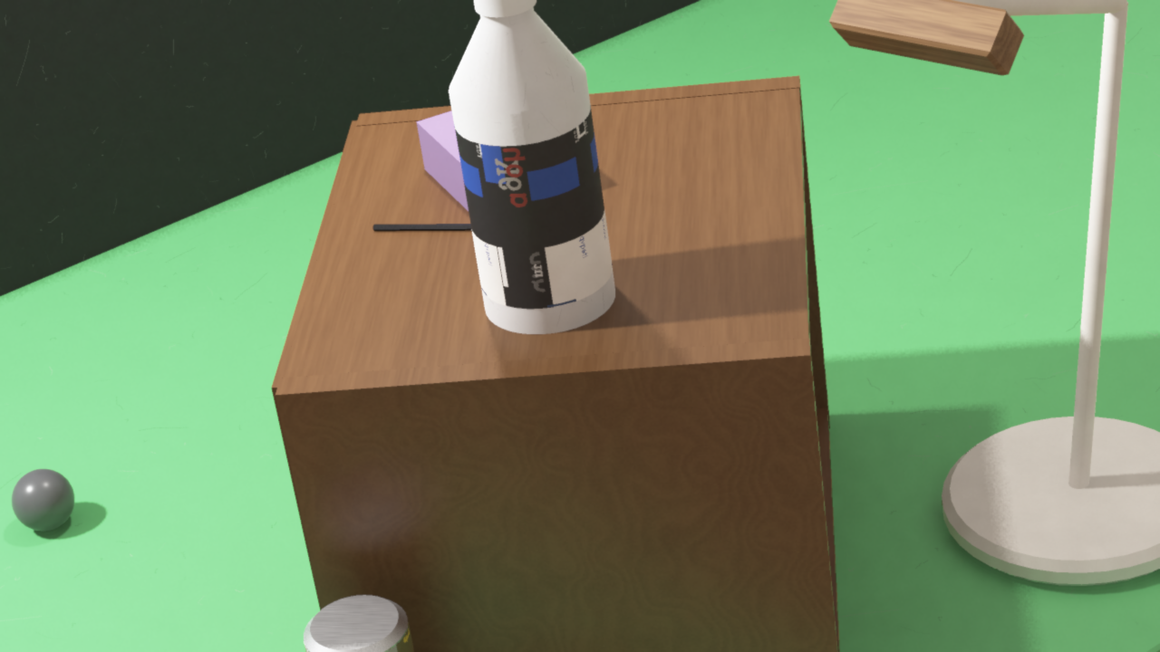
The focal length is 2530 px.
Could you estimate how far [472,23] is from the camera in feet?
6.81

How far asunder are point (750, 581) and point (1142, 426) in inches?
13.85

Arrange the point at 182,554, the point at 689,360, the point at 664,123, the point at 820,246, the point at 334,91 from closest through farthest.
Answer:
the point at 689,360 → the point at 664,123 → the point at 182,554 → the point at 820,246 → the point at 334,91

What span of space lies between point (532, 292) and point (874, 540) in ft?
1.11

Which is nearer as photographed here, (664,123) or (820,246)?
(664,123)

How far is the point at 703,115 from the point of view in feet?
4.83

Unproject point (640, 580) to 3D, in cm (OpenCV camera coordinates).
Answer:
(3.1, 13.1, 130.7)

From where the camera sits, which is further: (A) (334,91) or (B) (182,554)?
(A) (334,91)

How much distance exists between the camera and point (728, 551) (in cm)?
129.4

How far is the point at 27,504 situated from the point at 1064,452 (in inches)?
25.40

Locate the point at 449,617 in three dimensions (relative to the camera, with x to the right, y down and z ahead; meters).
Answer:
(-0.068, 0.153, 1.326)

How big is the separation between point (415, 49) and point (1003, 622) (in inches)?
32.68

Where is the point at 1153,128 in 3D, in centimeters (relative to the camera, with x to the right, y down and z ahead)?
(43.2, -14.9, 190.6)

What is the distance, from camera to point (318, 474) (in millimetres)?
1284

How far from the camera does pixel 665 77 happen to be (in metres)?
2.09

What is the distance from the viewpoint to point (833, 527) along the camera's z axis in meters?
1.50

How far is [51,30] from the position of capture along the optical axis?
1.85 metres

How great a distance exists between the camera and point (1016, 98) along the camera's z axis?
6.487ft

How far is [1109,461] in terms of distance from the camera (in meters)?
1.51

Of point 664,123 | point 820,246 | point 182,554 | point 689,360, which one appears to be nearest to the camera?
point 689,360

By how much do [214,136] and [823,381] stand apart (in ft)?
1.98

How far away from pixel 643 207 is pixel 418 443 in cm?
20.4

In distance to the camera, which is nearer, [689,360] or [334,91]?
[689,360]
